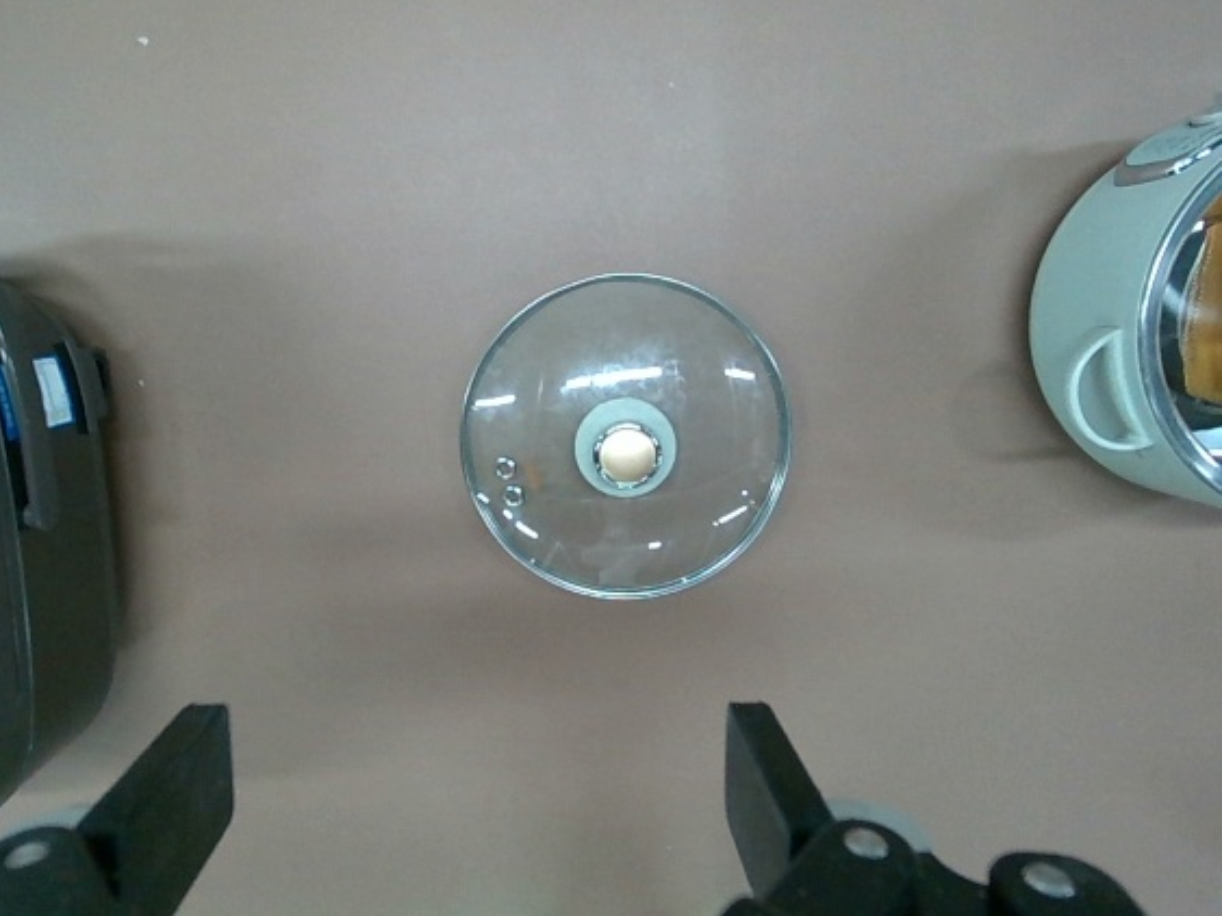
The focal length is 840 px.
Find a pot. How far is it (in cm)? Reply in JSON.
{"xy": [1129, 344], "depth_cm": 47.5}
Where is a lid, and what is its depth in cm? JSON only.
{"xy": [628, 437], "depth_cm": 58.3}
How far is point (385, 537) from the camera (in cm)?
62.5
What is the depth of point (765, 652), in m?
0.62
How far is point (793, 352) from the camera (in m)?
0.60
